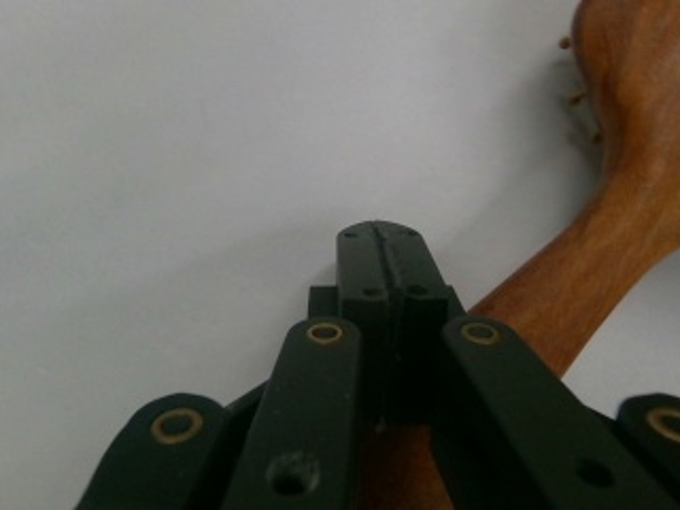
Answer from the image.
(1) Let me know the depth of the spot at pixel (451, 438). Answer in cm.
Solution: 7.4 cm
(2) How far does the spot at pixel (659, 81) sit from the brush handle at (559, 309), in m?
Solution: 0.046 m
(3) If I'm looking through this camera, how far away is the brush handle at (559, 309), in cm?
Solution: 8.9 cm
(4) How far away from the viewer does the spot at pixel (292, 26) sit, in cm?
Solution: 12.8 cm
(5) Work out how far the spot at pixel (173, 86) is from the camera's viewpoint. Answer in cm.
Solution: 12.1 cm
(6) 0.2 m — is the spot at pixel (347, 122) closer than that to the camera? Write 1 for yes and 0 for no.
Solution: 1
